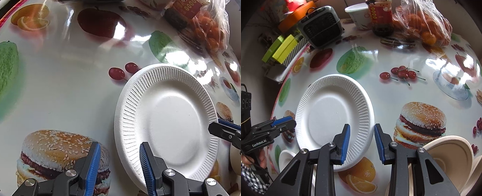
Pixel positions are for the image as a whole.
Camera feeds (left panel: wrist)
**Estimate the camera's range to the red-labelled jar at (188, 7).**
Around 24.2 centimetres.

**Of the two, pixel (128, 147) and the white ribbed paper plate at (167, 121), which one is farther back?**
The white ribbed paper plate at (167, 121) is farther.

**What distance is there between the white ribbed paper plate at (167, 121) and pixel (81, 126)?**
The distance is about 10.3 centimetres.

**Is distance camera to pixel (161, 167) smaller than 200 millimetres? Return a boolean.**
True

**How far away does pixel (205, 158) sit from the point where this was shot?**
16.4 centimetres from the camera.

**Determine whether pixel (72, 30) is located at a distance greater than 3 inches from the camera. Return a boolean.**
True

